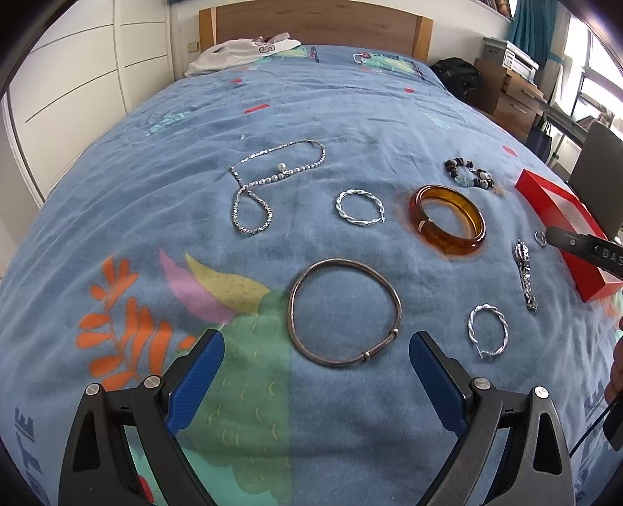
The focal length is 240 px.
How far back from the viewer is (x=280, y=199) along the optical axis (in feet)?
0.612

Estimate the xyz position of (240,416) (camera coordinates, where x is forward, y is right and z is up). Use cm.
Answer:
(9.9, -3.8, -7.6)

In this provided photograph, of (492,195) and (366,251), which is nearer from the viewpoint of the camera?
(366,251)

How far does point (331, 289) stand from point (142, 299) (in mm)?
128

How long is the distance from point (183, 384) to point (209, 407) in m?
0.047

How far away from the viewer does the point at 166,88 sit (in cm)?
65.6

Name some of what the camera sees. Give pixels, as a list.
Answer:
- silver chain necklace (280, 148)
- thin metal bangle (339, 261)
- sparkly strip (526, 273)

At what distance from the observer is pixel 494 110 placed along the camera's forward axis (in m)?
1.063

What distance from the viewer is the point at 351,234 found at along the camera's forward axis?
17.1 centimetres

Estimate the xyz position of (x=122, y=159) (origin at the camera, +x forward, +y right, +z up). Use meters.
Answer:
(0.245, -0.290, 0.159)

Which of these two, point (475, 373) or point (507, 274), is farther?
point (507, 274)

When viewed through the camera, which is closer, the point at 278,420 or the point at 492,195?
the point at 278,420

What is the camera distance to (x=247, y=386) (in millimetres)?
109

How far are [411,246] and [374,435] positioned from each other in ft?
0.427

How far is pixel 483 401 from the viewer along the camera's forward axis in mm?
53

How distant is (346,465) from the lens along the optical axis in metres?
0.087

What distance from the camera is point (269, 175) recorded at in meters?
0.204

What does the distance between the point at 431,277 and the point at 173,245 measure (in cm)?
18.7
